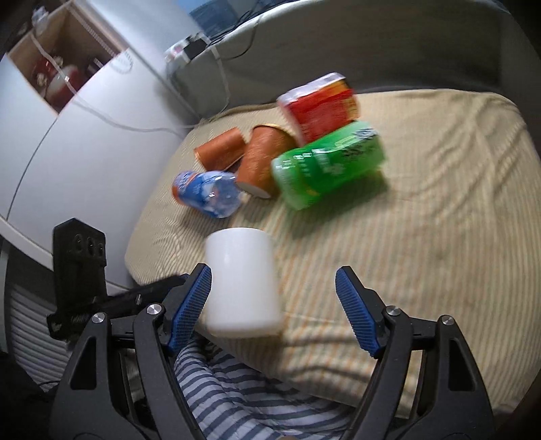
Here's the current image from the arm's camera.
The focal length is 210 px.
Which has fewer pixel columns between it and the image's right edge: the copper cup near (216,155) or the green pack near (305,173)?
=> the green pack
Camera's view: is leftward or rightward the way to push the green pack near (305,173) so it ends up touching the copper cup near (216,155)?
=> leftward
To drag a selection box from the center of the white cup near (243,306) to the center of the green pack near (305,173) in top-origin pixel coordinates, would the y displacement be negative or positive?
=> negative
